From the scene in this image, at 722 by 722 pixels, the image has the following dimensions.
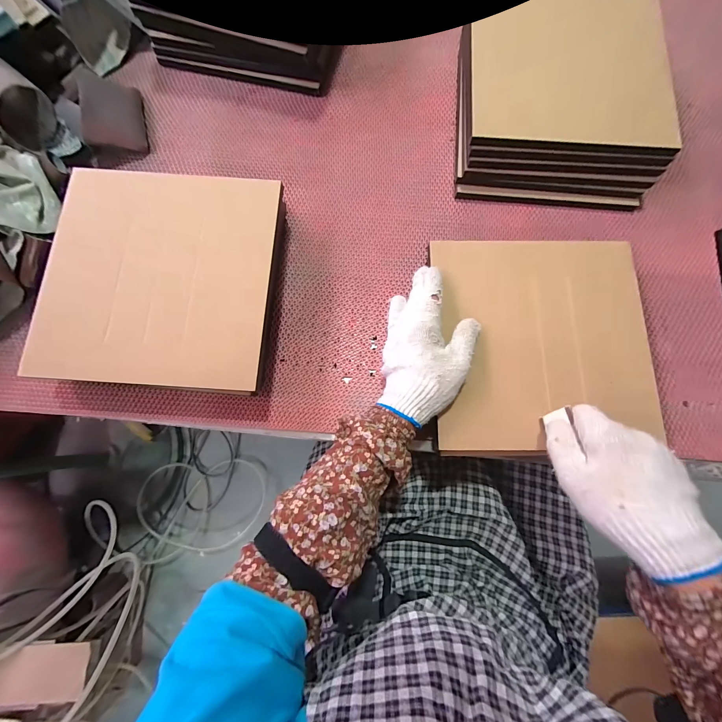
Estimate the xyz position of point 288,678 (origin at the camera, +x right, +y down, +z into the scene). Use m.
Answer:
(-0.049, 0.215, 0.210)

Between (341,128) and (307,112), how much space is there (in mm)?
55

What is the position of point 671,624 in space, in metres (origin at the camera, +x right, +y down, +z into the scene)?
(0.225, 0.191, 0.225)

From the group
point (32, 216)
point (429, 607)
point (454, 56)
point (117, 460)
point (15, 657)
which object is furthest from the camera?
point (117, 460)

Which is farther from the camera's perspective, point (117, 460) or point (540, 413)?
point (117, 460)

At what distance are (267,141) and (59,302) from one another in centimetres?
32.8

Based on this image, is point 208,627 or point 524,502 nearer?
point 208,627

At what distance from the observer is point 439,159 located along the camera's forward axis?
0.434 meters

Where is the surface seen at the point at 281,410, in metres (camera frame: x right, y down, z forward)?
(-0.095, 0.059, 0.372)

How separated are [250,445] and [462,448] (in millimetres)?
897

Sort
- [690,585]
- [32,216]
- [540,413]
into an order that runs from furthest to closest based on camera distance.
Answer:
[32,216] → [540,413] → [690,585]

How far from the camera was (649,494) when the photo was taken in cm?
23.2

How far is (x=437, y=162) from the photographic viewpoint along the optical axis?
0.433 m

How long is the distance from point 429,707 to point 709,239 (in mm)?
601

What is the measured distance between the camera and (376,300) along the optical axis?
1.310 feet

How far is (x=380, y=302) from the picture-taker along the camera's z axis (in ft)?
1.308

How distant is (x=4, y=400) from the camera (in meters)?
0.370

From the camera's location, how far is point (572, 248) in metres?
0.365

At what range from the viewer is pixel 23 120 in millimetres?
394

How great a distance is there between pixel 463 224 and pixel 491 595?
49.0cm

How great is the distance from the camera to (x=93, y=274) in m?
0.320

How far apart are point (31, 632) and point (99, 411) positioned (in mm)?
617

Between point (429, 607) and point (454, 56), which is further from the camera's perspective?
point (454, 56)
